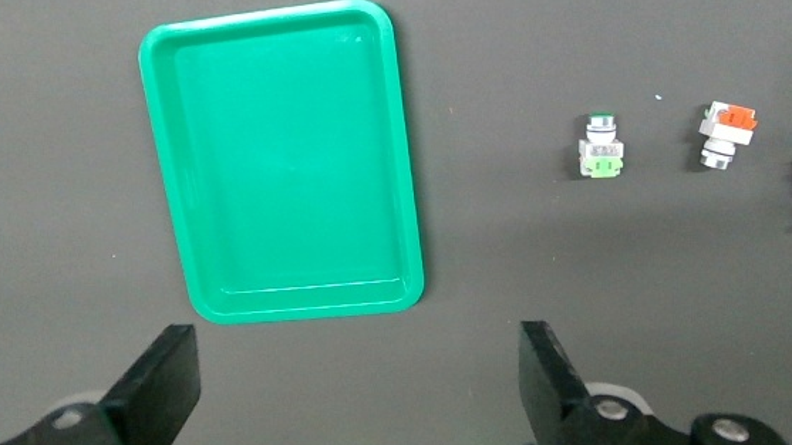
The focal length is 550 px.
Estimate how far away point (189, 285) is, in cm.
61.0
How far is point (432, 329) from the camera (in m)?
0.629
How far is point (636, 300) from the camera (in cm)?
60.2
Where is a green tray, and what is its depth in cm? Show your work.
Pixel: (275, 105)
Edges: (261, 12), (301, 318)
Span in pixels = sqrt((301 - 261)**2 + (318 - 12)**2) = 309 px
True span ~ 33.1 cm
Distance = focal length * true span / span in pixels = 550 * 33.1 / 309 = 58.9 cm
